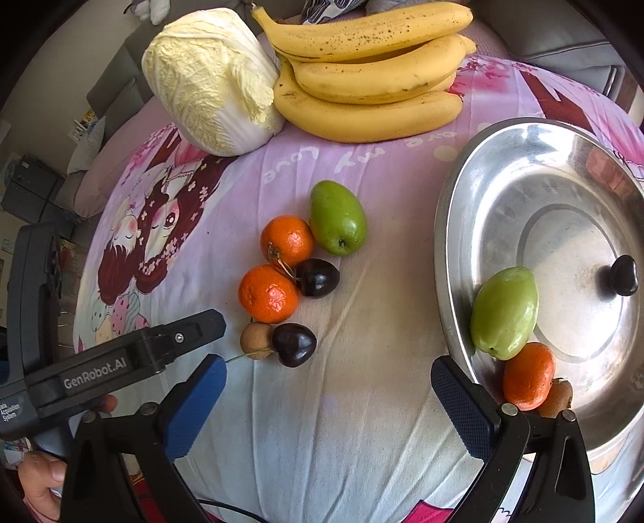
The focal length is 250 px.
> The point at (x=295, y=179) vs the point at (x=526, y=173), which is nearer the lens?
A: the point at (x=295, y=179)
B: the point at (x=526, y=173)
B
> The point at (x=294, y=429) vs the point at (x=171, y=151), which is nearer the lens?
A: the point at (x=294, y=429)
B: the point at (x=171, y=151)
A
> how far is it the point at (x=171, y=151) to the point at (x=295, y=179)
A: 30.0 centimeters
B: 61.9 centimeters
A
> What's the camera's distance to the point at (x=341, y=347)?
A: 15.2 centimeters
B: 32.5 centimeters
A
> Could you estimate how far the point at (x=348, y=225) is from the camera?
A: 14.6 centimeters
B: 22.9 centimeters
A
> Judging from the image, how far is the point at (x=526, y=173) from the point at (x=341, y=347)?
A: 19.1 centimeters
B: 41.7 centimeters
A
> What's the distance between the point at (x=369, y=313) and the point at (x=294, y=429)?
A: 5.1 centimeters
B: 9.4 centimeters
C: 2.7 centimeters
B
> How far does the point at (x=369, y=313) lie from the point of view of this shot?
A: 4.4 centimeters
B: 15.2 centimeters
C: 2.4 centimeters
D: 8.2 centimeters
B
